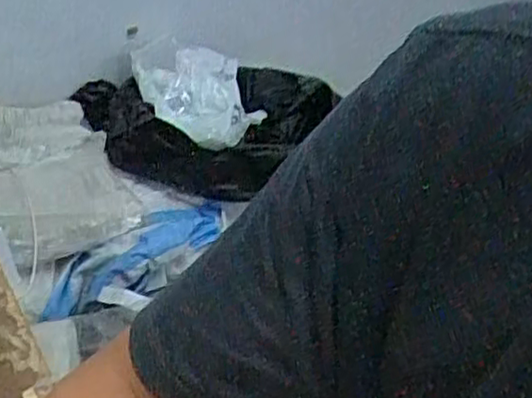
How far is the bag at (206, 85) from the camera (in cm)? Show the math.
Opposite edges: (131, 42), (256, 124)
Physical span ≈ 29.8 cm
Span in the image = √((256 - 131)² + (124 - 42)²) = 149 px
Focal length ≈ 690 px
Distance from the camera = focal length · physical span / span in the image = 690 · 29.8 / 149 = 138.0 cm
